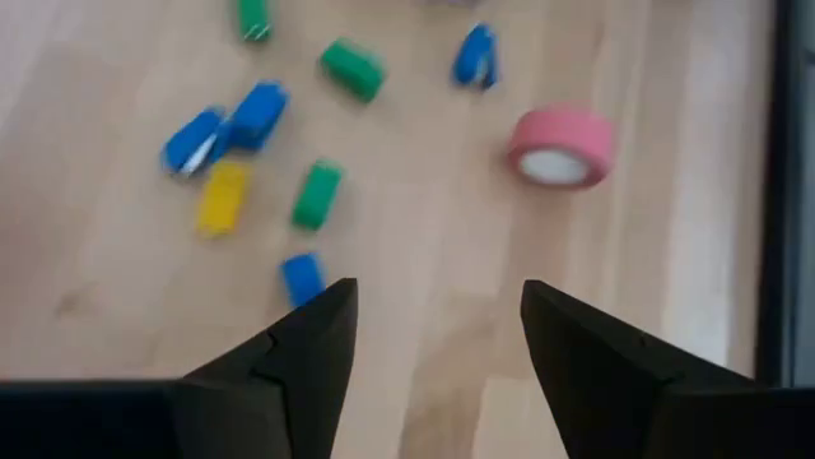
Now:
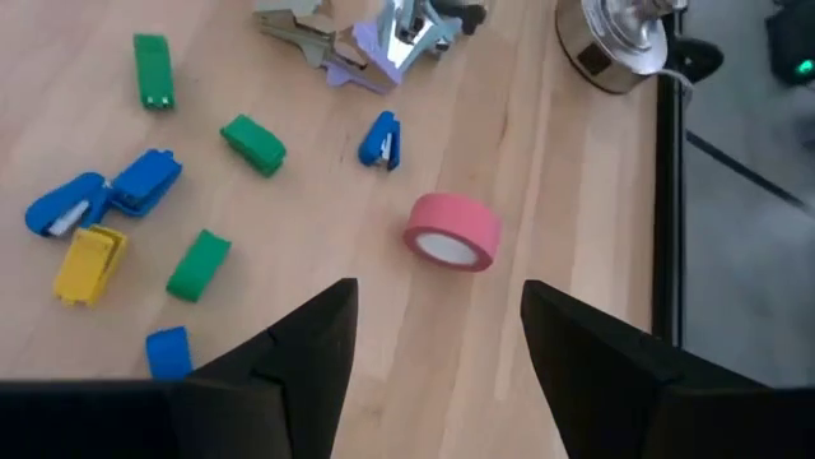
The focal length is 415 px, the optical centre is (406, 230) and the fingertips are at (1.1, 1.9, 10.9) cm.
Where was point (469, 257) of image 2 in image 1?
[579, 174]
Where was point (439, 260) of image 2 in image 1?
[545, 181]
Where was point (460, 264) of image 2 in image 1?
[567, 183]
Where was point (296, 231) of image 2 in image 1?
[400, 158]
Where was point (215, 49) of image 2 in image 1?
out of view
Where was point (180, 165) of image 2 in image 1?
[288, 95]
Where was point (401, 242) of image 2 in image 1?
[505, 164]
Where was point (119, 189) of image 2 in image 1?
[239, 122]
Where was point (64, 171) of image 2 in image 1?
[185, 110]
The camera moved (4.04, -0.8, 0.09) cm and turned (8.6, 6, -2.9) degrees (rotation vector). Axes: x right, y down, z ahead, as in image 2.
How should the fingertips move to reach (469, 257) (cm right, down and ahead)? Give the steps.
Same point in image 1: (579, 174)
Lens distortion: small
Corrected for the turn = (579, 174) rotated by (-8.6, -6, 2.9) degrees = (530, 245)
Disparity in x = 530 - 469 = 61 px
Pixels from centre = 530 - 406 = 124 px
Depth = (focal length × move right - pixels from centre × move ahead) / disparity = (415 × 4.04 - 124 × 0.09) / 61 = (1676.6 - 11.16) / 61 = 1665.44 / 61 = 27.3 cm
Right of the camera = (x - centre x) × depth / focal length = (469 - 406) × 27.3 / 415 = 4.1 cm
Down from the camera = (y - centre y) × depth / focal length = (257 - 230) × 27.3 / 415 = 1.8 cm
From the fingertips = (right, down, depth) - fingertips = (4.1, 1.8, 27.3) - (1.1, 1.9, 10.9) = (3.0, -0.1, 16.4) cm
Would the fingertips close on that exact spot? no
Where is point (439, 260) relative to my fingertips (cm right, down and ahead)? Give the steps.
Same point in image 1: (545, 181)
Lens distortion: small
Corrected for the turn = (545, 181) rotated by (-8.6, -6, 2.9) degrees = (498, 250)
Disparity in x = 498 - 439 = 59 px
Pixels from centre = 498 - 406 = 92 px
Depth = (focal length × move right - pixels from centre × move ahead) / disparity = (415 × 4.04 - 92 × 0.09) / 59 = (1676.6 - 8.28) / 59 = 1668.32 / 59 = 28.3 cm
Right of the camera = (x - centre x) × depth / focal length = (439 - 406) × 28.3 / 415 = 2.3 cm
Down from the camera = (y - centre y) × depth / focal length = (260 - 230) × 28.3 / 415 = 2.0 cm
From the fingertips = (right, down, depth) - fingertips = (2.3, 2.0, 28.3) - (1.1, 1.9, 10.9) = (1.2, 0.1, 17.4) cm
Would the fingertips close on that exact spot? no
